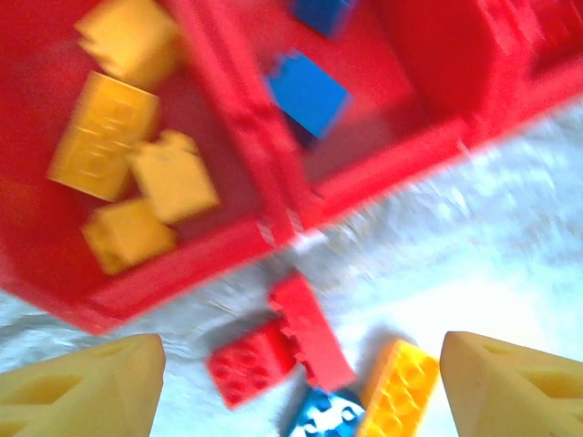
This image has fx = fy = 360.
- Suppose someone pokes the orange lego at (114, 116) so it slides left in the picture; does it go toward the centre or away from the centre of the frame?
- away from the centre
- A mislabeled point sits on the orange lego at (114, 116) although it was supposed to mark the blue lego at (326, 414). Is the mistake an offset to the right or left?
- left
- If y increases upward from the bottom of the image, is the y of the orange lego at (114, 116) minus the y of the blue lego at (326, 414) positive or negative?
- positive
